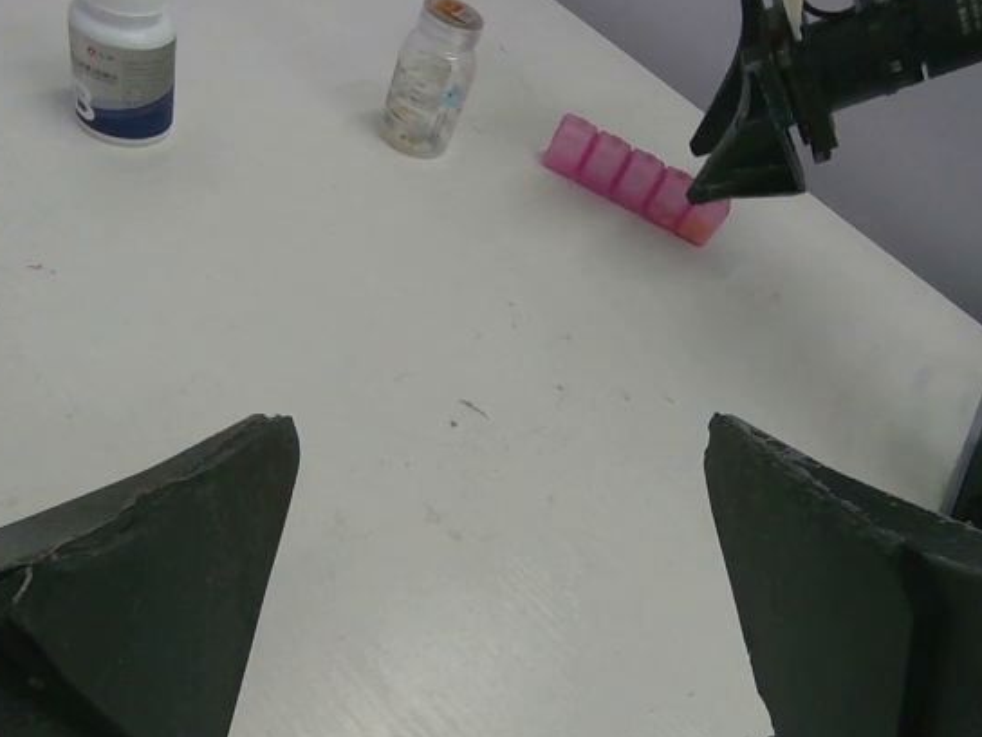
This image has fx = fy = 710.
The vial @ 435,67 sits 44.3 cm from the camera.
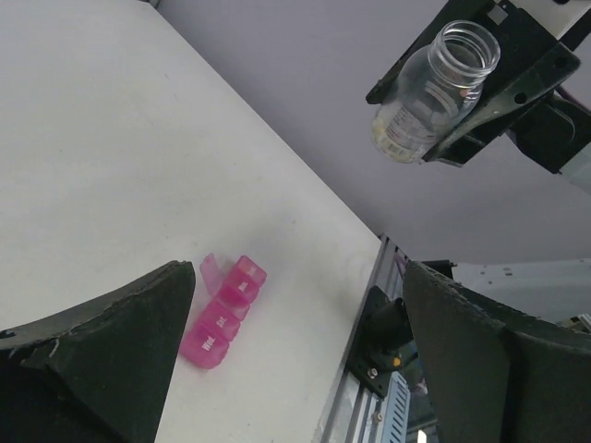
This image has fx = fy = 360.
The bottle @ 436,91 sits 20.6 cm from the camera.
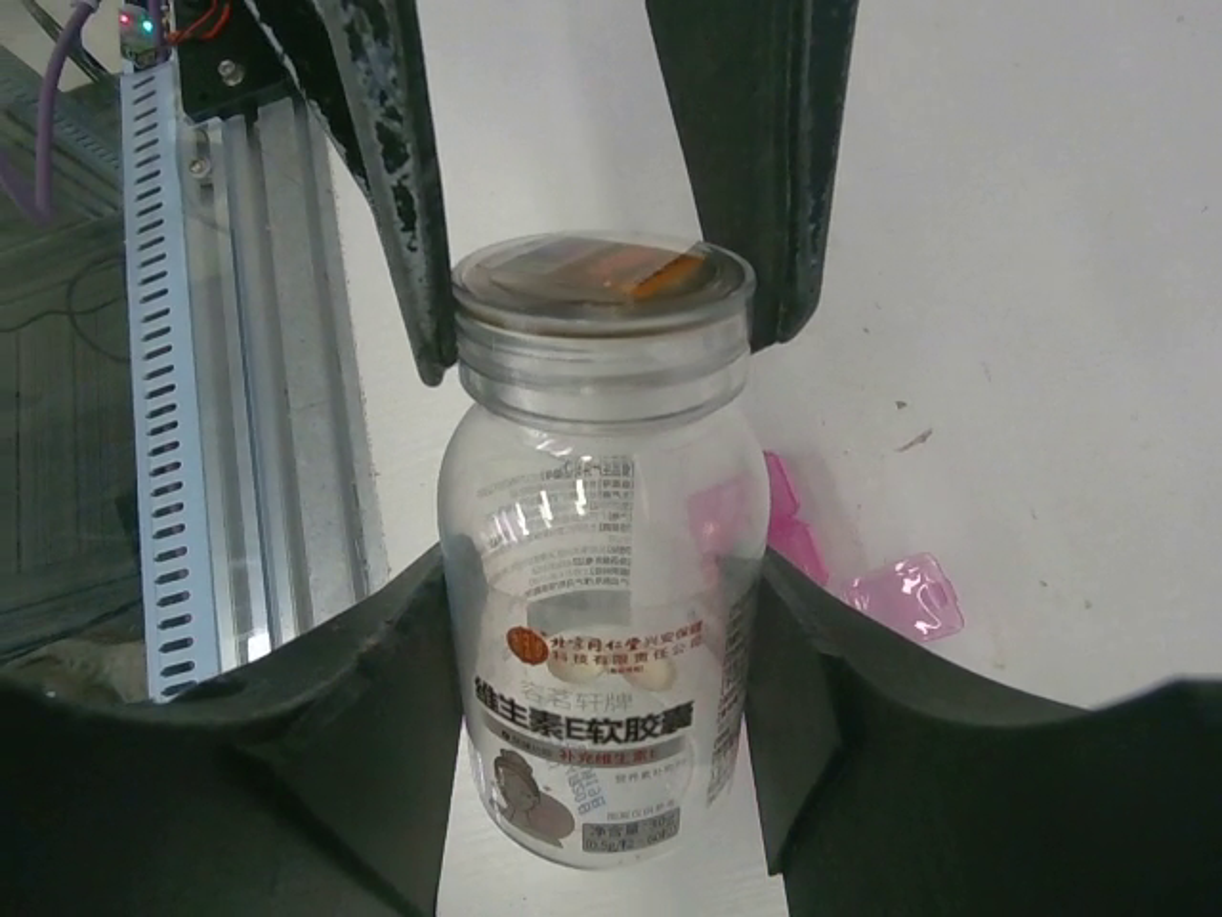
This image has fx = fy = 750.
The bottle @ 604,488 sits 9.5 cm from the camera.
